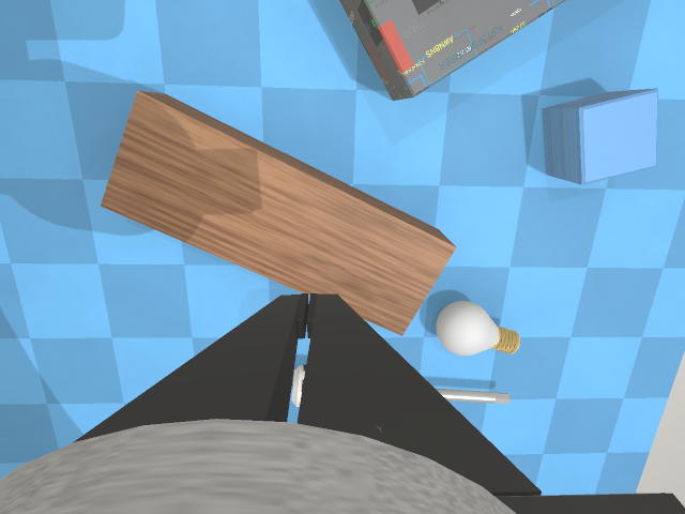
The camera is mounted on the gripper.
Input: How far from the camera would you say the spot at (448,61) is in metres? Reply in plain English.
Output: Around 0.153 m.
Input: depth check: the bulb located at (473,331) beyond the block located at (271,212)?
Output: Yes
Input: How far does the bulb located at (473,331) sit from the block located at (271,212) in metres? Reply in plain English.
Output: Straight line: 0.122 m.
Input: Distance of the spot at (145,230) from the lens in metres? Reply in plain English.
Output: Close to 0.222 m.
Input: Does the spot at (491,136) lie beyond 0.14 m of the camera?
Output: Yes
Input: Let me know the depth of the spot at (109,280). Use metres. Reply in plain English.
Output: That's 0.231 m.
